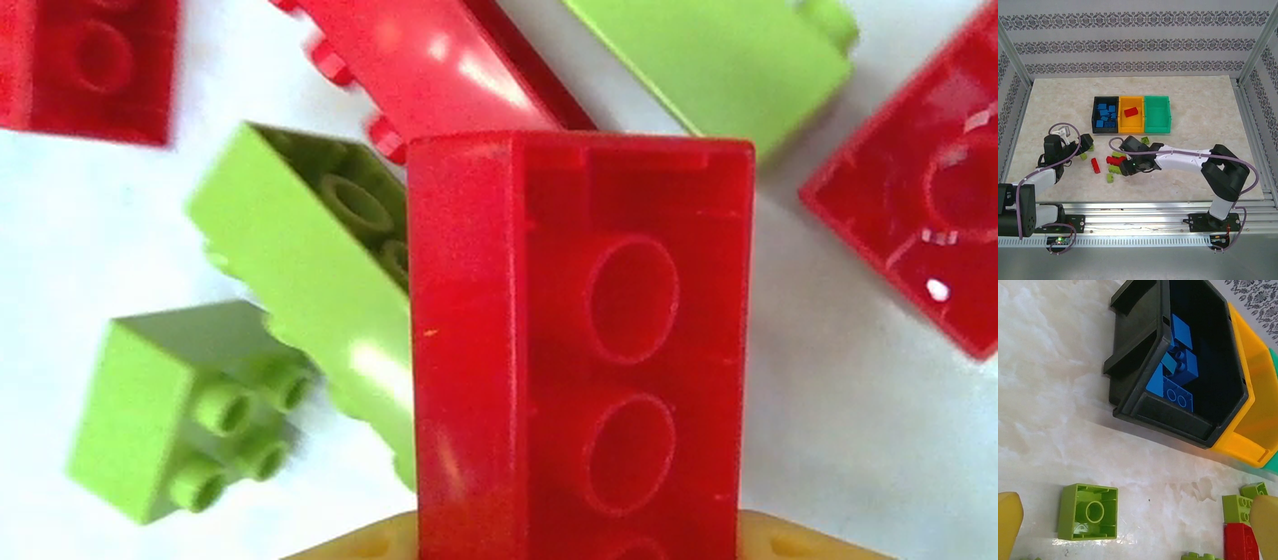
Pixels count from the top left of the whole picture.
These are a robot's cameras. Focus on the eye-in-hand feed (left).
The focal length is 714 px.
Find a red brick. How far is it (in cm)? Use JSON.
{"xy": [577, 440], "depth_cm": 6.9}
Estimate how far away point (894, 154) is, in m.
0.09
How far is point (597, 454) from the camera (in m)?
0.07
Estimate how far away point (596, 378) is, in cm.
7.2
